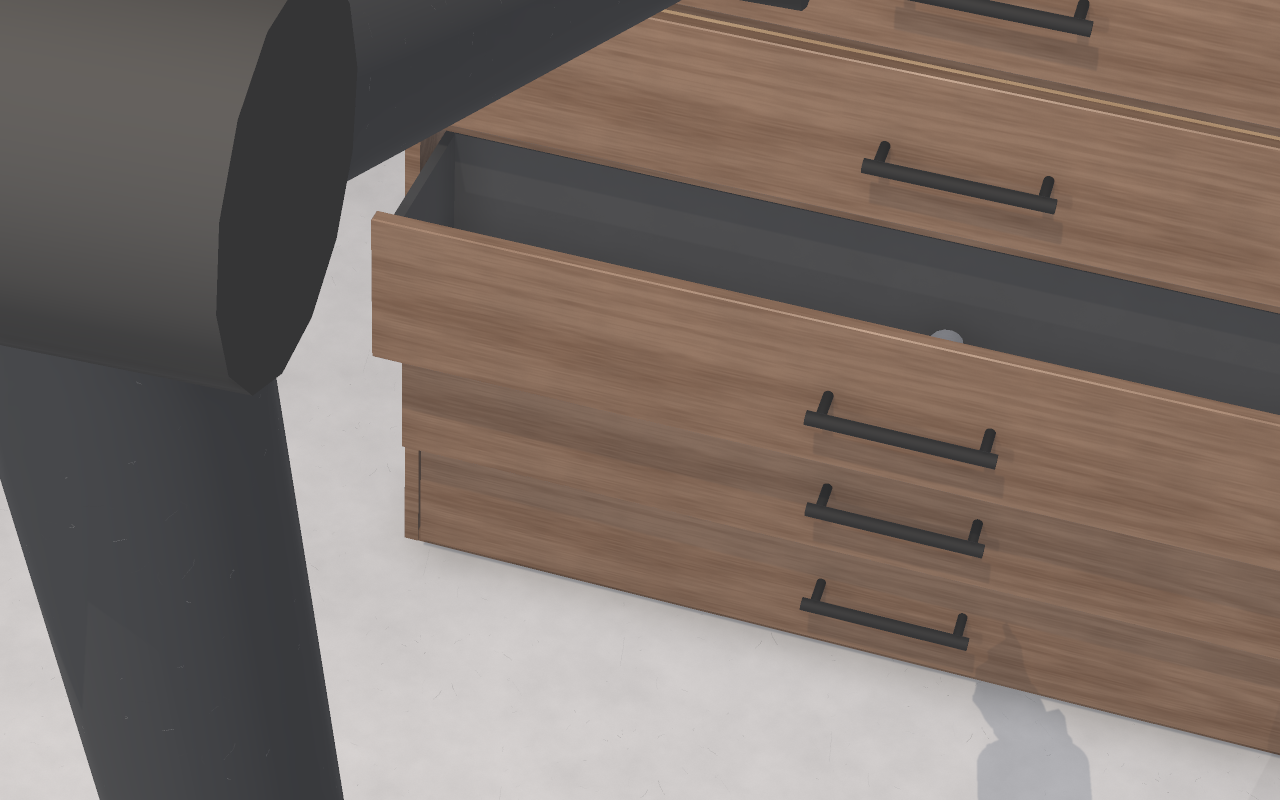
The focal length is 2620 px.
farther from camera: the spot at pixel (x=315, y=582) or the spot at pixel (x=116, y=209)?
It's the spot at pixel (x=315, y=582).
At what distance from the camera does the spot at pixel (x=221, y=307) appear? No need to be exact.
That's 0.3m.
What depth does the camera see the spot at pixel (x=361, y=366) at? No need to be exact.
Estimated at 2.5m.
